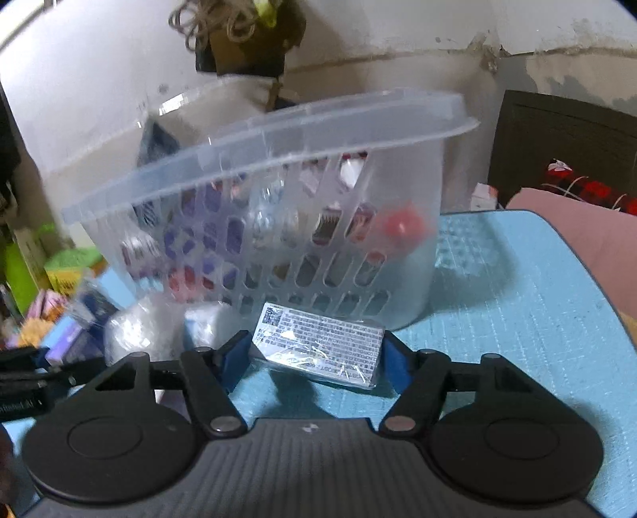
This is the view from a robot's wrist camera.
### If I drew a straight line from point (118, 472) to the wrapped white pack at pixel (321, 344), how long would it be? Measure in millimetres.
95 mm

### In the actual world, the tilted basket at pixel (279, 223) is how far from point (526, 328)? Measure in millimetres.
157 mm

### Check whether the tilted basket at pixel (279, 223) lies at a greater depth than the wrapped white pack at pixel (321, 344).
yes

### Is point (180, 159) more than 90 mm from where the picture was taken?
yes

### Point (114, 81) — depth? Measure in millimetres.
656 mm

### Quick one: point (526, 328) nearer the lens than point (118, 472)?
no

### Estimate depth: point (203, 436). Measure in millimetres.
53 mm

